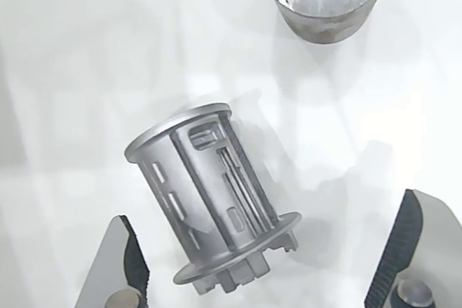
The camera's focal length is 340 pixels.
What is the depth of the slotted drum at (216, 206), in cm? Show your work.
True span ~ 6.5 cm
Endpoints: (172, 118), (252, 279)
Span in pixels = sqrt((252 - 172)**2 + (279 - 118)**2) = 180 px
Distance = focal length * true span / span in pixels = 340 * 6.5 / 180 = 12.3 cm
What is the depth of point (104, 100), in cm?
16.1
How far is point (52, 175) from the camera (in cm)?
18.0
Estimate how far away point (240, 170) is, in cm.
12.8
